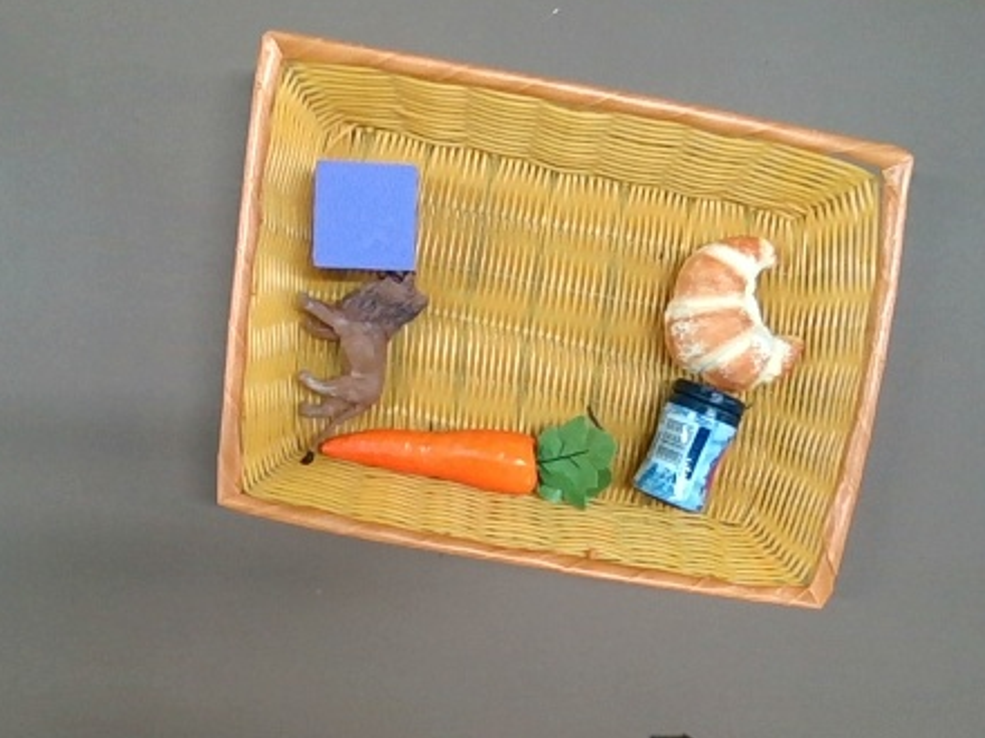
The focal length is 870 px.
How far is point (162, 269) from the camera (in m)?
0.575
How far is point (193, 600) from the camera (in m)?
0.601
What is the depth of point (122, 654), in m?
0.605
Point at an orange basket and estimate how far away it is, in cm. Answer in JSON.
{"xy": [274, 303], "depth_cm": 53.7}
